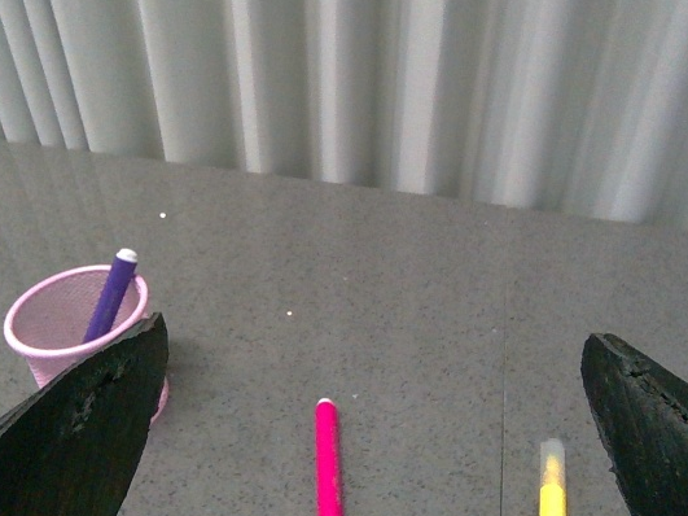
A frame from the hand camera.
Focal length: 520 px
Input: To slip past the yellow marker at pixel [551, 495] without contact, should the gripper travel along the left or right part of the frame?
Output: left
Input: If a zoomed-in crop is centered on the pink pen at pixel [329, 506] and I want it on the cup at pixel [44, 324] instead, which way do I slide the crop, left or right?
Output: left
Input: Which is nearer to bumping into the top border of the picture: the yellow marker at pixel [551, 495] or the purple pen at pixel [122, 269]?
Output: the purple pen
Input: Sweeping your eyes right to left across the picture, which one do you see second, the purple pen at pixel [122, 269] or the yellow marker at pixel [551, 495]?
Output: the purple pen
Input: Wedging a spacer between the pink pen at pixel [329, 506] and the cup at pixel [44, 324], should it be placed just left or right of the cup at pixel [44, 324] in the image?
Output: right
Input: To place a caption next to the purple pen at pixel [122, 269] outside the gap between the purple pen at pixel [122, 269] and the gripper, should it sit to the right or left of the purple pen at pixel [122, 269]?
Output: left
